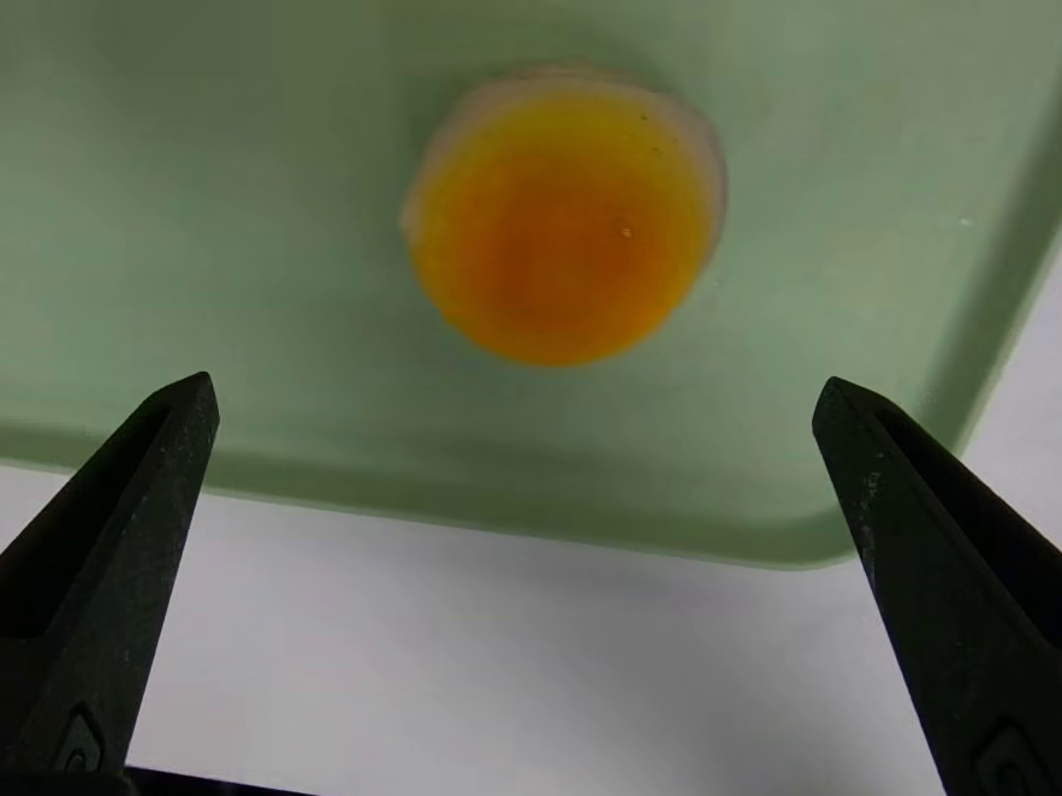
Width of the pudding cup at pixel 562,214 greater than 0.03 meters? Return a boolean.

true

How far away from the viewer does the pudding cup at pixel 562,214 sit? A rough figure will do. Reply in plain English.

The pudding cup at pixel 562,214 sits 0.14 meters from the camera.

